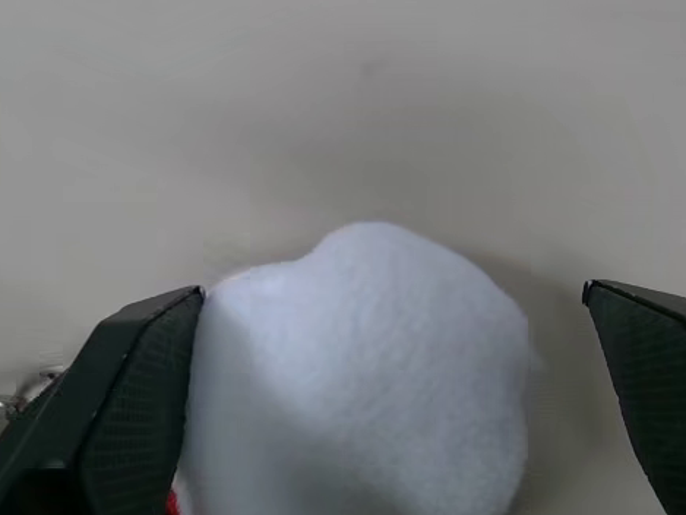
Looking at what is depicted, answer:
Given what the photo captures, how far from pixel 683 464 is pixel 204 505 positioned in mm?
67

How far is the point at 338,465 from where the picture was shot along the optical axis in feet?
0.272

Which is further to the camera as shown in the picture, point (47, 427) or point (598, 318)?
point (598, 318)

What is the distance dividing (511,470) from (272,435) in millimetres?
34

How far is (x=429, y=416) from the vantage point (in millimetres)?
82

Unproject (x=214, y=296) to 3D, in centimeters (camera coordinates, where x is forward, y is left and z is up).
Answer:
(9.2, 2.0, -0.6)

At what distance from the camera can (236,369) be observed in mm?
83

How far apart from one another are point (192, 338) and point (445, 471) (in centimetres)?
4.2

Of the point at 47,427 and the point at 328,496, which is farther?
the point at 328,496

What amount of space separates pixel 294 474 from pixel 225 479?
0.010 metres

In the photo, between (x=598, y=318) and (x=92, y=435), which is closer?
(x=92, y=435)

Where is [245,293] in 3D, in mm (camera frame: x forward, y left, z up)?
(89, 15, -5)

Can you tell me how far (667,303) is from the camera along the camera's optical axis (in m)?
0.084

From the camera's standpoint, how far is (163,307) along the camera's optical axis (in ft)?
0.265

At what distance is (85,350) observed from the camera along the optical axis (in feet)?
0.235

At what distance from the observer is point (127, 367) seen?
0.228 feet

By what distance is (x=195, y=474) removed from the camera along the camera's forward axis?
0.085 metres

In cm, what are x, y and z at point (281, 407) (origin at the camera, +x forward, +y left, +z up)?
(8.1, 0.9, -2.1)

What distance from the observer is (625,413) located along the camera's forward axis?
0.088 m
